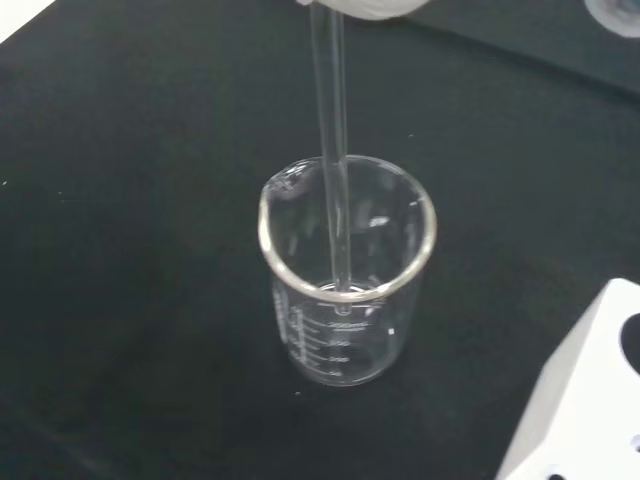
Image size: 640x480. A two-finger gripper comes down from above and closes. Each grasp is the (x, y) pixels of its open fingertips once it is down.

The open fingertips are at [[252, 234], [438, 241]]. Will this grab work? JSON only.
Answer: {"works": true}

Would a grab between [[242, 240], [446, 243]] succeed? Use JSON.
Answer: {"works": true}

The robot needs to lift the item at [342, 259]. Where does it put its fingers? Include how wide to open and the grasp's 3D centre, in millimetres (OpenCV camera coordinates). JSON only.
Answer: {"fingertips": [[240, 253], [450, 261]], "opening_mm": 89, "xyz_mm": [9, 7, 259]}

